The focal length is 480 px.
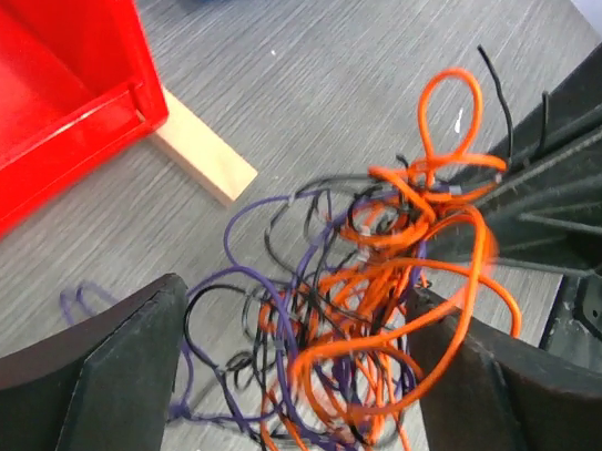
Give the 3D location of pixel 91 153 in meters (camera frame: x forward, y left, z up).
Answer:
(0.218, 0.095, 0.033)

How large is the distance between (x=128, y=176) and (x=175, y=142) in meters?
0.031

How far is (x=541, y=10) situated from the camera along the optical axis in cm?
50.4

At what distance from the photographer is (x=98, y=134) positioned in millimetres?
218

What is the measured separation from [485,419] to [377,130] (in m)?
0.284

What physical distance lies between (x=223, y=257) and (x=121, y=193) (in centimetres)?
6.4

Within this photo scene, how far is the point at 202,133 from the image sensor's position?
268mm

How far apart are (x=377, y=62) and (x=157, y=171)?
0.644ft

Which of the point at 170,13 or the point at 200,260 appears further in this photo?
the point at 170,13

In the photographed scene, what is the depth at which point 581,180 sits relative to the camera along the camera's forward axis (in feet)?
0.464

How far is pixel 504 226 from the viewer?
15.8 centimetres

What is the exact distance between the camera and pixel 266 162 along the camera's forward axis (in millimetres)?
299

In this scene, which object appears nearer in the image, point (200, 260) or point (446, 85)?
point (200, 260)

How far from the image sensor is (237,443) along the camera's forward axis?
24.2 centimetres

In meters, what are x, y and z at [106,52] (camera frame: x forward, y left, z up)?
(0.225, 0.091, 0.081)

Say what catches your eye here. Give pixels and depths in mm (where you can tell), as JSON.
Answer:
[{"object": "wooden strip", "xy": [206, 157], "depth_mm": 266}, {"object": "cables", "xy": [357, 313]}]

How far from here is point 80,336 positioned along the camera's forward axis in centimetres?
9.5

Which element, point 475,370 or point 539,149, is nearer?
point 475,370
